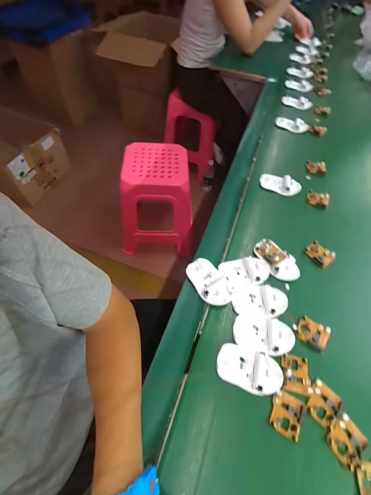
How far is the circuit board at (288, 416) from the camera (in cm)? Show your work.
Edges: (290, 394), (281, 435)
Real size ~ 6.0 cm
Size in the image = sqrt((290 - 281)**2 + (435 - 394)**2) = 42 px
Focal length ~ 240 px
Depth = focal length * real size / size in the image = 240 * 6.0 / 42 = 34.3 cm
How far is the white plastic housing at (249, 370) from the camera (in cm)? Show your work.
Edges: (217, 355), (282, 386)
Real size ~ 11.0 cm
Size in the image = sqrt((282 - 217)**2 + (386 - 355)**2) = 72 px
Depth = focal length * real size / size in the image = 240 * 11.0 / 72 = 36.7 cm
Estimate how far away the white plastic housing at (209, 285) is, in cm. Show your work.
Edges: (195, 260), (225, 305)
Real size ~ 9.9 cm
Size in the image = sqrt((225 - 195)**2 + (305 - 260)**2) = 54 px
Depth = focal length * real size / size in the image = 240 * 9.9 / 54 = 44.0 cm
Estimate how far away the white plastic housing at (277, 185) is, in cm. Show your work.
Edges: (259, 184), (301, 187)
Real size ~ 10.8 cm
Size in the image = sqrt((301 - 259)**2 + (187 - 184)**2) = 42 px
Depth = focal length * real size / size in the image = 240 * 10.8 / 42 = 61.7 cm
